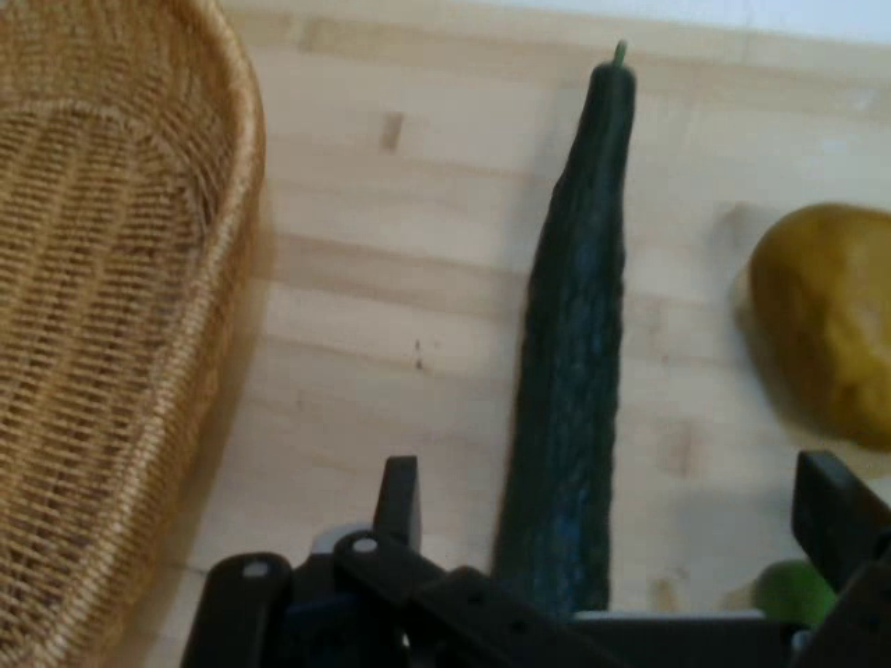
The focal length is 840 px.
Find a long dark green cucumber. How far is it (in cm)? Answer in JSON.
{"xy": [552, 543], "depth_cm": 27.0}
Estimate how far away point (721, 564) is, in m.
0.295
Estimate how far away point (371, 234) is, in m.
0.369
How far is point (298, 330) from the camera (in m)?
0.353
